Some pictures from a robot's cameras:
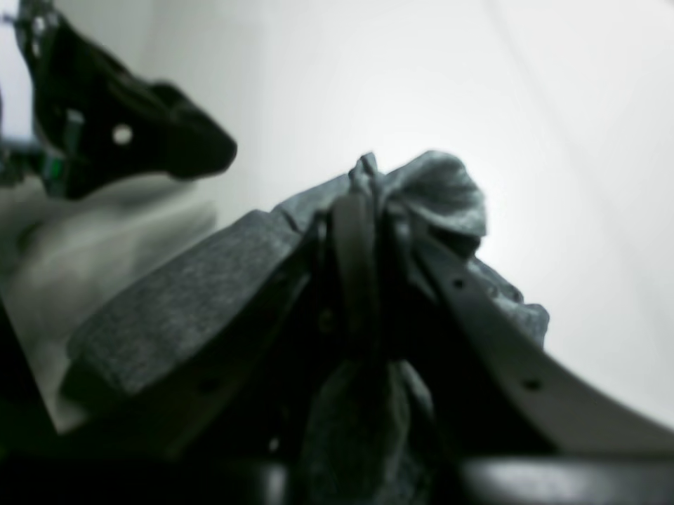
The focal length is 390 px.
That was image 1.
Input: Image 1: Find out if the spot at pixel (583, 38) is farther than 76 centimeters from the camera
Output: no
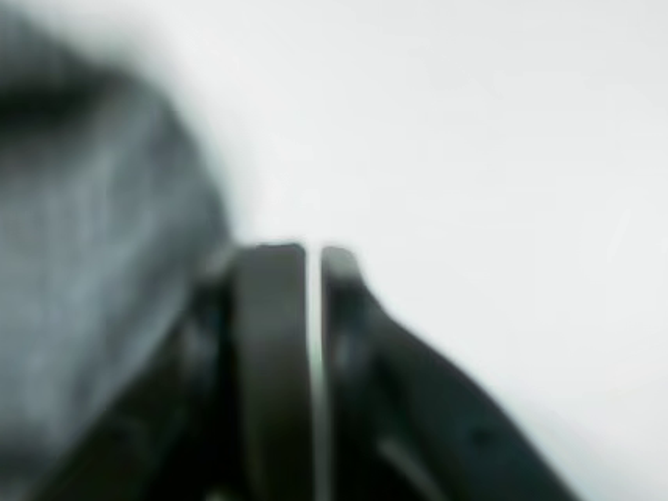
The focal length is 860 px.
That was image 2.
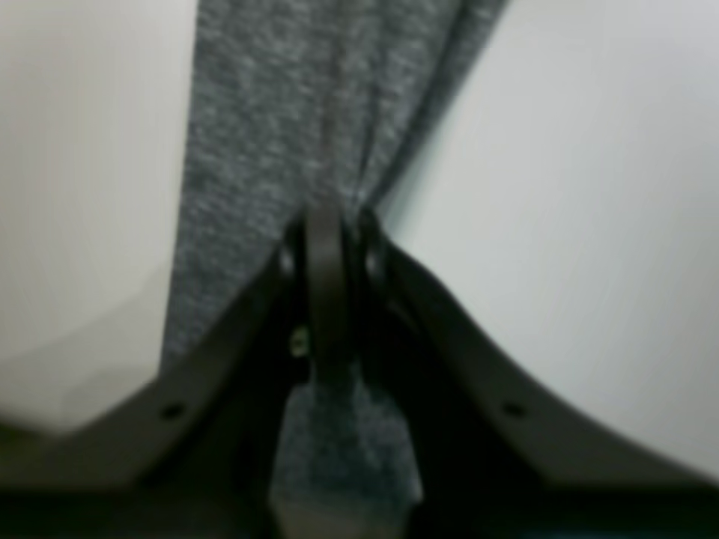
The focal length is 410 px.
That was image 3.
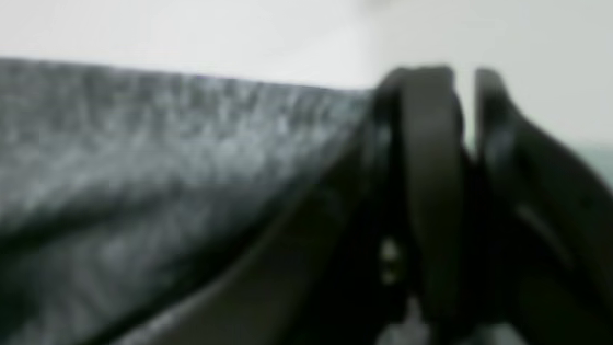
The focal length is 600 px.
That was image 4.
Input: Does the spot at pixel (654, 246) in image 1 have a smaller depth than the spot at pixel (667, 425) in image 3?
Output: no
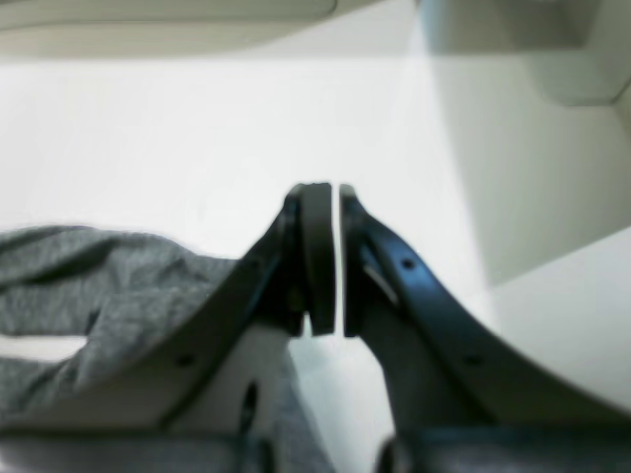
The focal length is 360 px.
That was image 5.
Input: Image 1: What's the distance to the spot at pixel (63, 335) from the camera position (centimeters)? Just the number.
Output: 23.1
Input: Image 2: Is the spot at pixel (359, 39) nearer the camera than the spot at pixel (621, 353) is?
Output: no
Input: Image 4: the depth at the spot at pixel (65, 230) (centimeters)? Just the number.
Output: 14.0
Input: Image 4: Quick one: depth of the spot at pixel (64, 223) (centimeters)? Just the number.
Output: 13.9
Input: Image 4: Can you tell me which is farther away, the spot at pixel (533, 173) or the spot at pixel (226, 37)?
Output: spot at pixel (226, 37)
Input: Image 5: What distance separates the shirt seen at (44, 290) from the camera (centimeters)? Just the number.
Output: 25.4
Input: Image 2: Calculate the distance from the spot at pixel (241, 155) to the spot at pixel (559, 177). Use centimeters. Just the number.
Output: 5.8
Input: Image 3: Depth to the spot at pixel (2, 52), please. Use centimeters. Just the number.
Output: 11.2
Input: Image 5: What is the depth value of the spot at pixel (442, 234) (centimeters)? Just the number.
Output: 25.3
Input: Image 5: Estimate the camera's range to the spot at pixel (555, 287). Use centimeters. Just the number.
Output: 22.7
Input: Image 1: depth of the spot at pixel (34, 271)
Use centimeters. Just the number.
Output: 24.7
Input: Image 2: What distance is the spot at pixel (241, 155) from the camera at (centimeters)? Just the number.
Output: 16.1
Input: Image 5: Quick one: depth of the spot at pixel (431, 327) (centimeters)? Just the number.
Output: 6.3
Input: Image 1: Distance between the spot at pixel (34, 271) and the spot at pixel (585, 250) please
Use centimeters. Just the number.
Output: 35.1
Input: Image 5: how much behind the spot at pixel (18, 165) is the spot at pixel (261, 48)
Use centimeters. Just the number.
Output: 6.2
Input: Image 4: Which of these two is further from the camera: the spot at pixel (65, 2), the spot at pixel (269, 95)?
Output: spot at pixel (65, 2)
